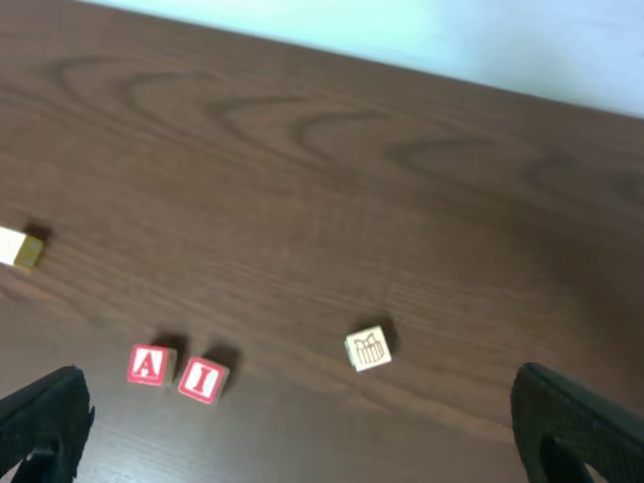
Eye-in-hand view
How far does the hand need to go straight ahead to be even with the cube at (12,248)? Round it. Approx. 28 cm
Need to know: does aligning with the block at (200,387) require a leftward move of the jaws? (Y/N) Y
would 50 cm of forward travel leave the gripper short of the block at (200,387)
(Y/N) N
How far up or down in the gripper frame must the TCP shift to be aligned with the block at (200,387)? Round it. 19 cm down
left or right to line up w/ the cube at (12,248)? Left
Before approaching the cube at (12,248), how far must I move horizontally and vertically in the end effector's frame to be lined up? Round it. 26 cm left; 10 cm down
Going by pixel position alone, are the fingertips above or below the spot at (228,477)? Above
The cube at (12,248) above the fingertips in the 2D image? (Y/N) Y
